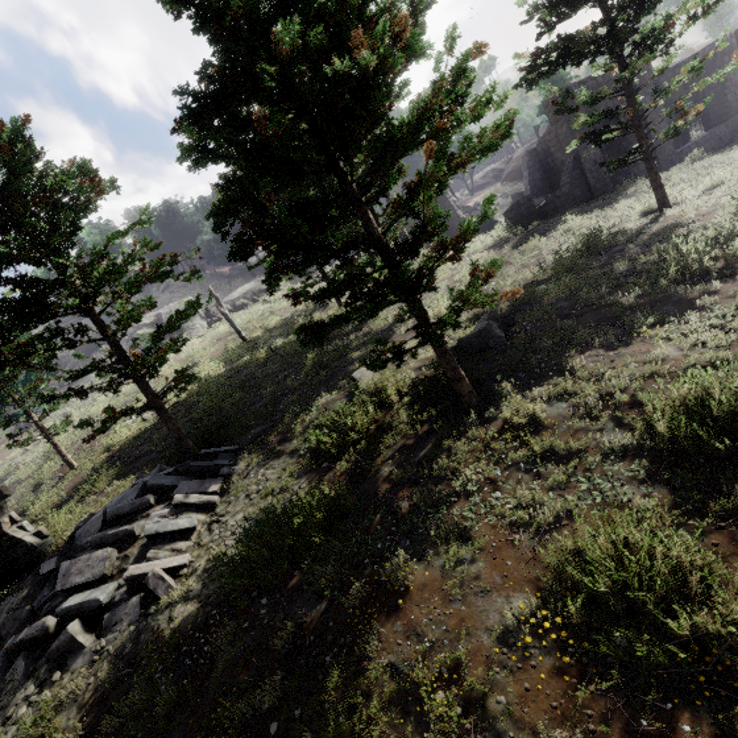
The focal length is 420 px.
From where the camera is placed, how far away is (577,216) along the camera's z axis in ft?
65.2

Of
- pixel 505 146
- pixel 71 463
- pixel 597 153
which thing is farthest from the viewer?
pixel 505 146

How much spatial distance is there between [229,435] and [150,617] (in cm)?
650

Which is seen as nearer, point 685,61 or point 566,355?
point 566,355

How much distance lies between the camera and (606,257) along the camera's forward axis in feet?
46.2

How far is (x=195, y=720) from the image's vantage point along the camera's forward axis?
5.58 meters

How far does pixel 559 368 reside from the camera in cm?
872

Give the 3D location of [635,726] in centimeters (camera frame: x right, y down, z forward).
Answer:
(223, 299, 333)

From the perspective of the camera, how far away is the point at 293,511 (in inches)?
300

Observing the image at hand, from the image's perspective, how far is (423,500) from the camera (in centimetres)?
688

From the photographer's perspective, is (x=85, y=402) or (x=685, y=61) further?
(x=85, y=402)

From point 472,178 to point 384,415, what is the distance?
164 feet

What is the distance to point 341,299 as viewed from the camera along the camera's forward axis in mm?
26656

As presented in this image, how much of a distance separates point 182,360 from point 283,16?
29.2 m

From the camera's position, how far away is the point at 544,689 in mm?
3830

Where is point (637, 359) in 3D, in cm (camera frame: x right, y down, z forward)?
(504, -17, 779)

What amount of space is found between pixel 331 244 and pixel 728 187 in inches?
645

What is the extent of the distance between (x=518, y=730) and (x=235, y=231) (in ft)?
228

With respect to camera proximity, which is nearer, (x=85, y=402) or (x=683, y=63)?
(x=683, y=63)

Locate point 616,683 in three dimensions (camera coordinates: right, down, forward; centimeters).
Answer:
(225, 287, 366)

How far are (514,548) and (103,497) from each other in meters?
15.1

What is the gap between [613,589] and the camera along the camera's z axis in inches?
164

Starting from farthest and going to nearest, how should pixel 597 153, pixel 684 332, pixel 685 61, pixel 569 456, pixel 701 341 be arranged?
pixel 685 61 → pixel 597 153 → pixel 684 332 → pixel 701 341 → pixel 569 456
